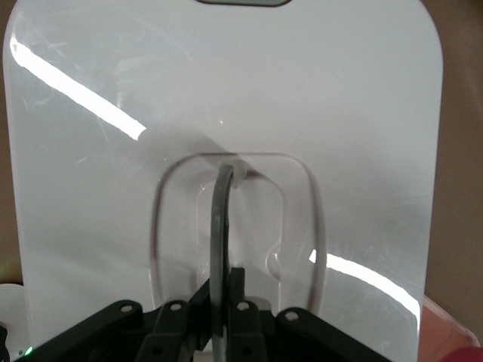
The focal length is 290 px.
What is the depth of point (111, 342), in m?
0.099
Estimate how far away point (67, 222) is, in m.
0.157
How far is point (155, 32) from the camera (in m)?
0.144
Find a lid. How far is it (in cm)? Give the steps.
Position in the image: (226, 90)
Opposite edges: (14, 180), (433, 180)
Span in pixels = 433 - 14 = 419 px
Actual span ≈ 22.5 cm
Depth = focal length × actual span / span in pixels = 290 × 22.5 / 419 = 15.6 cm
